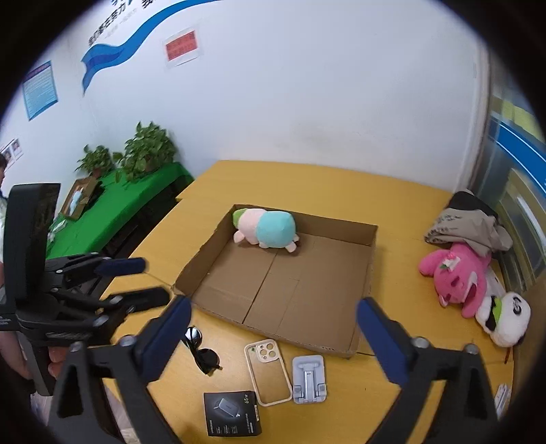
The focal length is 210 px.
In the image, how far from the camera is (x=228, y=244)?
25.47 inches

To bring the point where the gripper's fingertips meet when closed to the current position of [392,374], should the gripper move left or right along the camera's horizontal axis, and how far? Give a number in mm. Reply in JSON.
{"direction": "right", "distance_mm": 50}

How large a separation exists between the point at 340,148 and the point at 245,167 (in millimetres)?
483

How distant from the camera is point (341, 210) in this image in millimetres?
710

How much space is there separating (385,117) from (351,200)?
0.40 metres

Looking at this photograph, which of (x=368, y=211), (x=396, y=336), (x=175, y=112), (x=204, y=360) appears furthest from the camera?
(x=175, y=112)

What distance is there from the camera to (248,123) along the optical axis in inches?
36.59

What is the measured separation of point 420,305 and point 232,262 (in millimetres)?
535

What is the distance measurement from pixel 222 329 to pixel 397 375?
464mm

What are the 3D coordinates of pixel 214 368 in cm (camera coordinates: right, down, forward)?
(-13.0, 29.5, 38.4)

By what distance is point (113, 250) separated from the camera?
1.06 meters

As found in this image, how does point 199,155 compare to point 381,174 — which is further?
point 199,155

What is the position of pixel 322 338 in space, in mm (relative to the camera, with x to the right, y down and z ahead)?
(109, 226, 410)

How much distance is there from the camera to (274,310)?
47.4cm

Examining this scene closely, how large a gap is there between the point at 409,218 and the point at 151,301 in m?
0.78

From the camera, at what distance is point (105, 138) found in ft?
4.49

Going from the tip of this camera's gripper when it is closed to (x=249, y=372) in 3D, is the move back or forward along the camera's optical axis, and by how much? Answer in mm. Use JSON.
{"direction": "forward", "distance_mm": 247}

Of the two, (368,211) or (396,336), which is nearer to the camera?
(396,336)

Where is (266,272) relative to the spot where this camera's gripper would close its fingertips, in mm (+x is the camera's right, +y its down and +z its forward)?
(-19, 62, 427)

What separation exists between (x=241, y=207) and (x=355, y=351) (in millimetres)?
514

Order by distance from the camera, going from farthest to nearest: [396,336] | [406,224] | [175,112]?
1. [175,112]
2. [406,224]
3. [396,336]

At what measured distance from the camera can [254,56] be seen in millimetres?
660

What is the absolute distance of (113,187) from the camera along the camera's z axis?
4.059 feet

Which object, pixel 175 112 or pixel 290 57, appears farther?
pixel 175 112

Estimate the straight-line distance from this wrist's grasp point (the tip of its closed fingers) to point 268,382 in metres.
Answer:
0.35

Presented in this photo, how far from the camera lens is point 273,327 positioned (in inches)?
17.52

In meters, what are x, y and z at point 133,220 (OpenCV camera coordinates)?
(-0.957, -0.104, 1.200)
